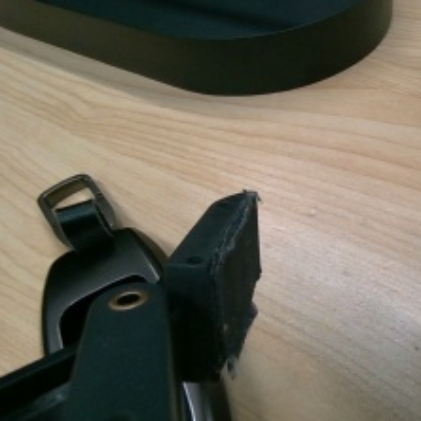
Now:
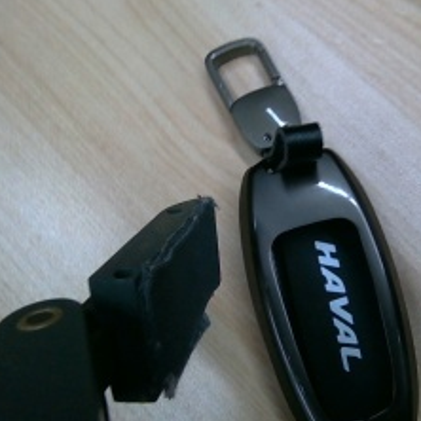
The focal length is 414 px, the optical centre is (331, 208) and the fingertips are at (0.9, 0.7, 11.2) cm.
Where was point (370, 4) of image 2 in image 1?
[186, 128]
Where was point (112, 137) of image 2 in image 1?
out of view
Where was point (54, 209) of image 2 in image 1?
out of view
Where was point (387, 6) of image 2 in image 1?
[200, 125]
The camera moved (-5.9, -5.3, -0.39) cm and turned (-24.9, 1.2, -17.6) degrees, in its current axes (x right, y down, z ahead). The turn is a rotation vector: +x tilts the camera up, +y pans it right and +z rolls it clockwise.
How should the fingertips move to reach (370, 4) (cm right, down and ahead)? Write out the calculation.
Match in image 1: (186, 128)
Lens distortion: small
With the camera's turn undone = (186, 128) rotated by (24.9, -1.2, 17.6) degrees = (211, -147)
Disparity in x = 211 - 370 = -159 px
Pixels from centre = 211 - 331 = -120 px
Depth = (focal length * move right - pixels from centre * move ahead) / disparity = (414 * (-5.9) - (-120) * (-0.39)) / (-159) = (-2442.6 - 46.8) / (-159) = -2489.4 / (-159) = 15.7 cm
Right of the camera = (x - centre x) * depth / focal length = (370 - 331) * 15.7 / 414 = 1.5 cm
Down from the camera = (y - centre y) * depth / focal length = (4 - 208) * 15.7 / 414 = -7.7 cm
From the fingertips = (right, down, depth) - fingertips = (1.5, -7.7, 15.7) - (0.9, 0.7, 11.2) = (0.6, -8.4, 4.5) cm
Is that point where the fingertips would close? no
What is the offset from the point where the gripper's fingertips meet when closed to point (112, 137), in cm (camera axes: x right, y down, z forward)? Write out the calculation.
Match in image 1: out of view, so can't triangulate
Depth ≈ 13.6 cm
Right of the camera = (x - centre x) * depth / focal length = (112 - 331) * 13.6 / 414 = -7.2 cm
Down from the camera = (y - centre y) * depth / focal length = (137 - 208) * 13.6 / 414 = -2.3 cm
From the fingertips = (right, down, depth) - fingertips = (-7.2, -2.3, 13.6) - (0.9, 0.7, 11.2) = (-8.1, -3.0, 2.4) cm
Is that point where the fingertips would close? no
